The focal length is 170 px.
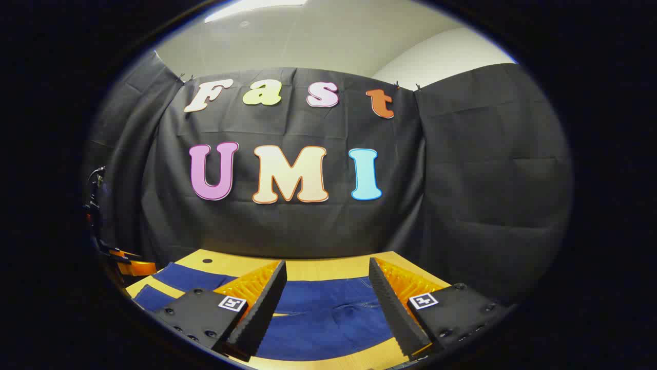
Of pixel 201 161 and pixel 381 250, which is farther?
pixel 381 250

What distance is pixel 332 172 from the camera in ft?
2.57

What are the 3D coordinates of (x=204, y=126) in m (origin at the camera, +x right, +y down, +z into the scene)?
(-0.645, -0.364, 0.605)

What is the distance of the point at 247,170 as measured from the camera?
2.232 feet

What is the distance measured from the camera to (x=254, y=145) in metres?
0.69

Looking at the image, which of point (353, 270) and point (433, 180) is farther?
point (433, 180)

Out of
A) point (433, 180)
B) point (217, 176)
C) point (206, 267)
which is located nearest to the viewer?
point (206, 267)

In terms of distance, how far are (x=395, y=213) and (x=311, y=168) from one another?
55.4cm

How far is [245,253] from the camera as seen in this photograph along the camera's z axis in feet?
2.22

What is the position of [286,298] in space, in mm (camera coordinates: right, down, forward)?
(-135, 388, 396)

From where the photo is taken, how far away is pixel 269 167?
69.6 cm

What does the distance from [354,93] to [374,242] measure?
1.00 m

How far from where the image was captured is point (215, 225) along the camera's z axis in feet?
2.10

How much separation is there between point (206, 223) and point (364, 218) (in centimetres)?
80.4

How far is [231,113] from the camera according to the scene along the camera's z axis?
0.65 meters

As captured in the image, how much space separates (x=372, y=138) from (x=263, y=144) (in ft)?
1.86

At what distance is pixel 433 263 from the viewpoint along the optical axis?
832 mm

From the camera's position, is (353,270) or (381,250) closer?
(353,270)

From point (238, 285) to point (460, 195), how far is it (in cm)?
105.4

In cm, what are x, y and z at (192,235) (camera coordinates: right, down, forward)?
(-70.8, 27.4, 60.0)

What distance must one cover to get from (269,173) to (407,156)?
77.4 cm

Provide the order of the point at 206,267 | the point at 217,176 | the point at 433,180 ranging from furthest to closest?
the point at 433,180, the point at 217,176, the point at 206,267

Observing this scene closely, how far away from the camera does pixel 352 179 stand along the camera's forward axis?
2.655 ft
